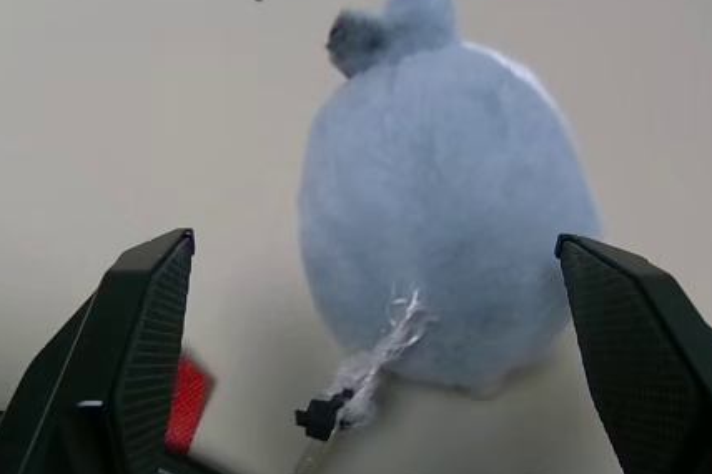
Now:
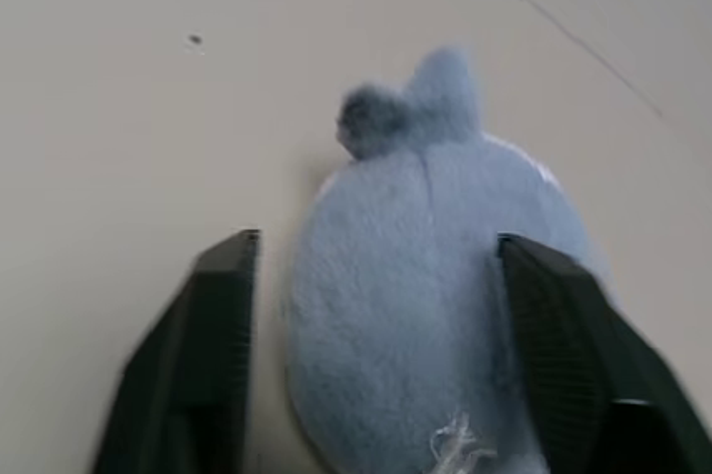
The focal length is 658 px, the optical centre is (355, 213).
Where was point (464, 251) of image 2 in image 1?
[420, 147]
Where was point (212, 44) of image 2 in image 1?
[274, 3]
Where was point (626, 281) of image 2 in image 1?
[705, 191]
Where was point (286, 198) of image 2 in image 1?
hidden
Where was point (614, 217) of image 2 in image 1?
[698, 124]
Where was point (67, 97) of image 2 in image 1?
[149, 56]
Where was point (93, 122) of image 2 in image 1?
[169, 74]
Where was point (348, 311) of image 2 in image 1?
[323, 206]
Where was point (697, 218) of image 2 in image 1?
out of view
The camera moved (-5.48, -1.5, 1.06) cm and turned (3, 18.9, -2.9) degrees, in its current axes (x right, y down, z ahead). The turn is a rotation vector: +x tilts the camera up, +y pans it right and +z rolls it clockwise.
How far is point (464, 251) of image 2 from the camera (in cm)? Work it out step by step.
Match in image 1: (420, 147)
Lens distortion: small
Corrected for the turn = (420, 147) rotated by (-3, -18.9, 2.9) degrees = (203, 179)
Shift in x = 203 − 464 = -261 px
Pixels from centre = 203 − 355 = -152 px
Depth = (focal length × move right − pixels from centre × move ahead) / shift = (658 × (-5.48) − (-152) × 1.06) / (-261) = (-3605.84 − (-161.12)) / (-261) = -3444.72 / (-261) = 13.2 cm
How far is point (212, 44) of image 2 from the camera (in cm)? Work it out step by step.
Match in image 1: (274, 3)
Lens distortion: small
Corrected for the turn = (274, 3) rotated by (-3, -18.9, 2.9) degrees = (50, 12)
Shift in x = 50 − 212 = -162 px
Pixels from centre = 50 − 355 = -305 px
Depth = (focal length × move right − pixels from centre × move ahead) / shift = (658 × (-5.48) − (-305) × 1.06) / (-162) = (-3605.84 − (-323.3)) / (-162) = -3282.54 / (-162) = 20.3 cm
